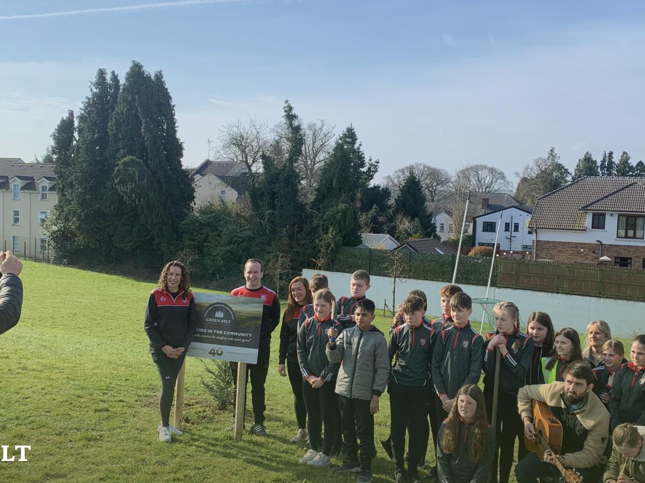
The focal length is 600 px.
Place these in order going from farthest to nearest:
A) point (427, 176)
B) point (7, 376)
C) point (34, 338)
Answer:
point (427, 176)
point (34, 338)
point (7, 376)

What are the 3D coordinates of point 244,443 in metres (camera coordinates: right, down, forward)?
(-0.85, 2.22, 6.63)

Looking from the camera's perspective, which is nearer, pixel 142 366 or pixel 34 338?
pixel 142 366

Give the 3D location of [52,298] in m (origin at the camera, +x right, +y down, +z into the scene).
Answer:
(-9.50, 1.99, 21.37)

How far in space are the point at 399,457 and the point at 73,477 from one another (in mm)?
2955

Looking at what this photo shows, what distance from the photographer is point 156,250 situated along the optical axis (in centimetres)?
3552

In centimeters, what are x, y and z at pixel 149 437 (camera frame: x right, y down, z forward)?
(-187, 212, 653)

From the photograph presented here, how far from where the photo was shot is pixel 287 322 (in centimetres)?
707

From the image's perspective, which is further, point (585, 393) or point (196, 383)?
point (196, 383)

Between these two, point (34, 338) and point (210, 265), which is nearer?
point (34, 338)

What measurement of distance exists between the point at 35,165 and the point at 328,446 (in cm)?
5084

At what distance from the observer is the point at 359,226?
3084 centimetres

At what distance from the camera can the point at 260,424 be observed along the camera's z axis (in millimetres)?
7059

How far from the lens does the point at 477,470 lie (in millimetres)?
5002

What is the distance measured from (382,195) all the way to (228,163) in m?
22.0

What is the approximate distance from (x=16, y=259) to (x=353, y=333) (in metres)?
3.11

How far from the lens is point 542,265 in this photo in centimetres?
2390

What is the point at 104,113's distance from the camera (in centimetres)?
3653

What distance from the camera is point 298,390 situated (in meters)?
6.97

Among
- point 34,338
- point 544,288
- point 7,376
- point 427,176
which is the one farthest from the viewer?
point 427,176

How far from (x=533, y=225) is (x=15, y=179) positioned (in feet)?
124

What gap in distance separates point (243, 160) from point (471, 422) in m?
38.7

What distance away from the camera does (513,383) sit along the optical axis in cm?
554
